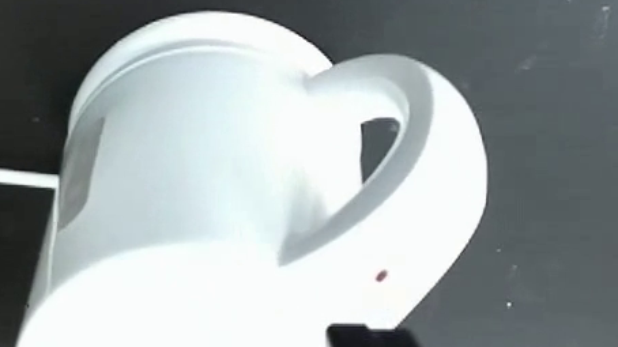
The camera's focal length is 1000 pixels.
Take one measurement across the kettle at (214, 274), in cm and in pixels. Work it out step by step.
Real size: about 12.5 cm
Edges: (46, 236), (403, 318)
Size in pixels = sqrt((403 - 46)^2 + (318 - 236)^2) = 366 px
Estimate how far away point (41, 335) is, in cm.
32.2
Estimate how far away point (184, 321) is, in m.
0.313
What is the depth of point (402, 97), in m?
0.350
